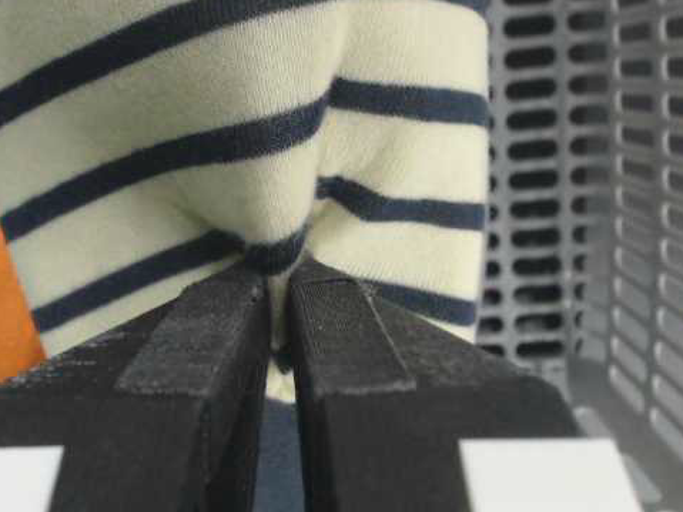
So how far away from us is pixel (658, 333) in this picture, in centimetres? roughly 39.7 centimetres
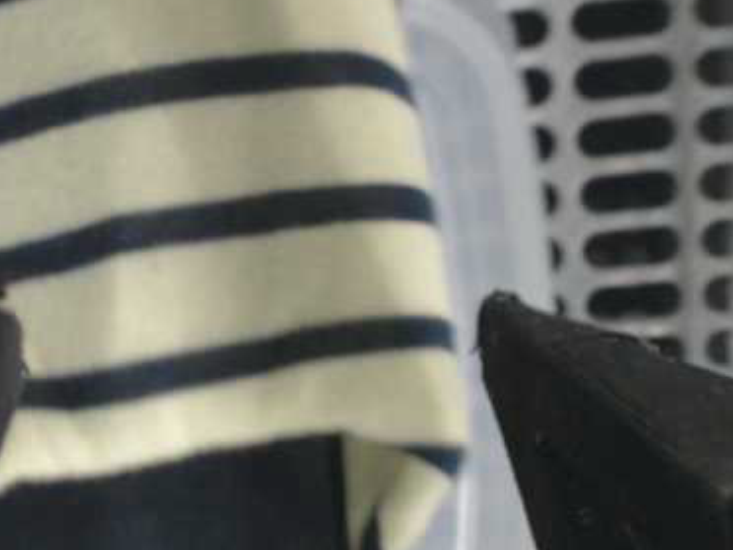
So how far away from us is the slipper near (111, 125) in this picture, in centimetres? roughly 22.3 centimetres
